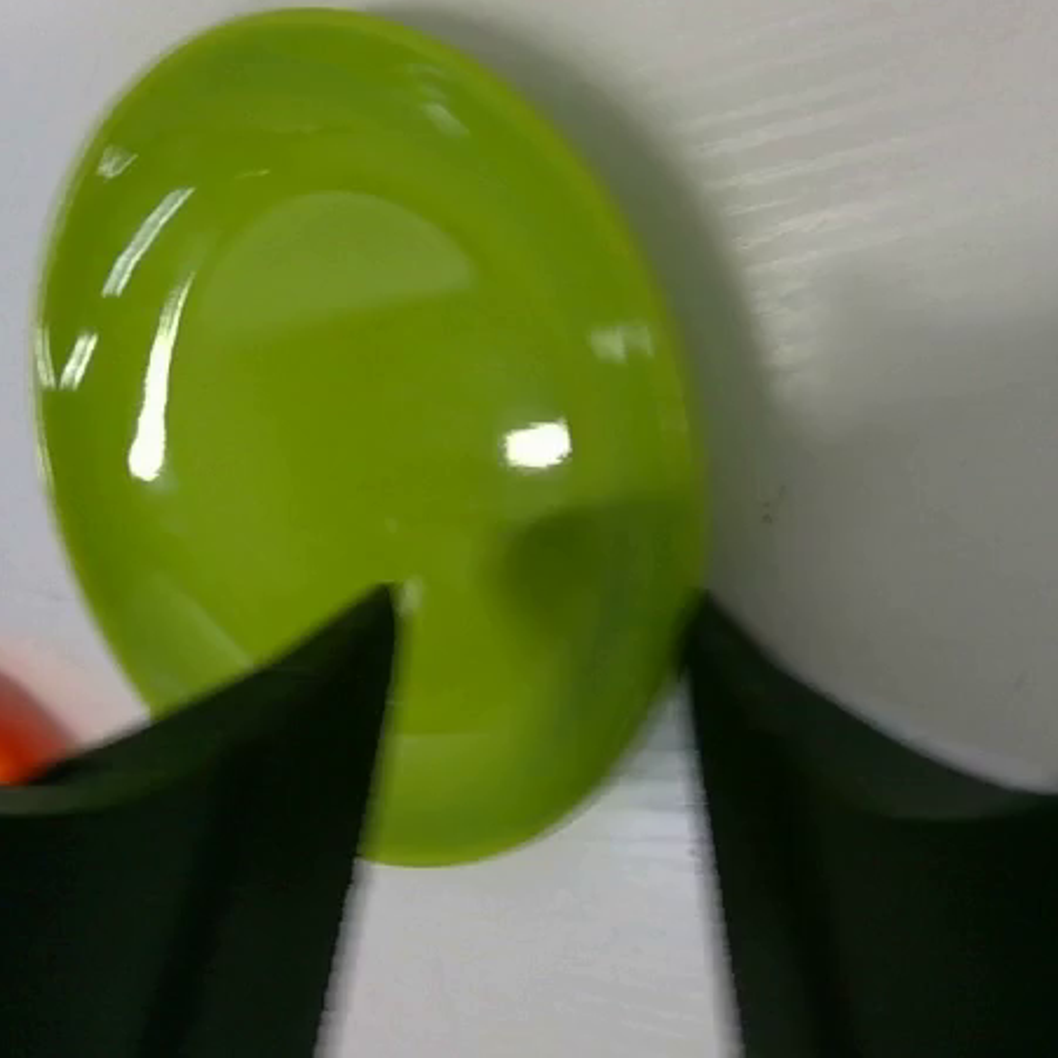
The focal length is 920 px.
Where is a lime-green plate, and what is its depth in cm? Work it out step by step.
Position in the image: (367, 402)
Opposite edges: (275, 12), (461, 862)
Size in pixels = √((461 − 275)² + (862 − 12)²) = 870 px
True size ≈ 14.8 cm
Distance from the camera = focal length × true size / size in pixels = 920 × 14.8 / 870 = 15.7 cm
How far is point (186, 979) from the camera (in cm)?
6.8
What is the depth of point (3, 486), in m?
0.236
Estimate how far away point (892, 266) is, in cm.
12.5
